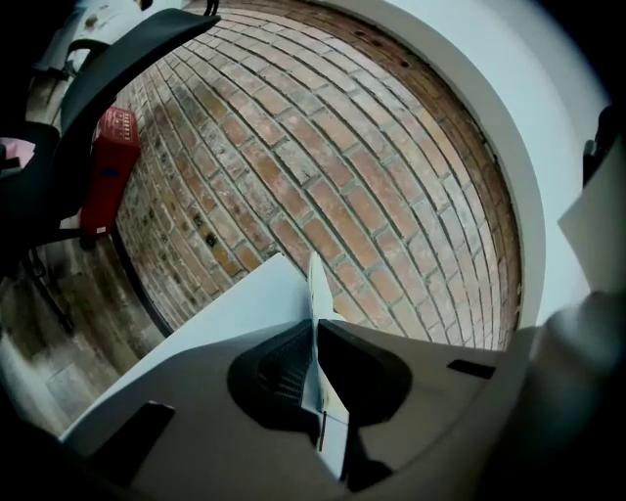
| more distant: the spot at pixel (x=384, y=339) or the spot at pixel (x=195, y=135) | the spot at pixel (x=195, y=135) |
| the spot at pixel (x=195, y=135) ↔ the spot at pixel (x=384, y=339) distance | 634 mm |
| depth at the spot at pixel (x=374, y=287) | 365 mm |
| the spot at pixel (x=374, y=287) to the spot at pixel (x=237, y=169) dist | 476 mm |
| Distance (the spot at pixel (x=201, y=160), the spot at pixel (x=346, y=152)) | 411 mm |
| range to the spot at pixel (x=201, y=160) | 338 mm |
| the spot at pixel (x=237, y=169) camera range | 337 mm |
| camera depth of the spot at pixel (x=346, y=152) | 308 mm |
